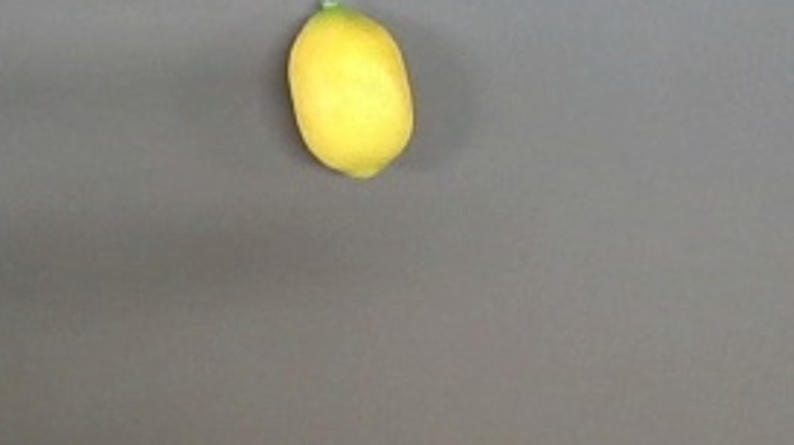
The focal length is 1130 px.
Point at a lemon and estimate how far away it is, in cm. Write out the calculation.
Position in the image: (350, 85)
Opposite edges: (335, 0), (364, 175)
Apparent size = sqrt((364 - 335)^2 + (175 - 0)^2) = 177 px
Physical size: about 9.1 cm
Distance = focal length * physical size / apparent size = 1130 * 9.1 / 177 = 58.1 cm
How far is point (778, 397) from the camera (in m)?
0.652
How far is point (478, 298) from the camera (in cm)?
63.3
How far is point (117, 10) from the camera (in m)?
0.597
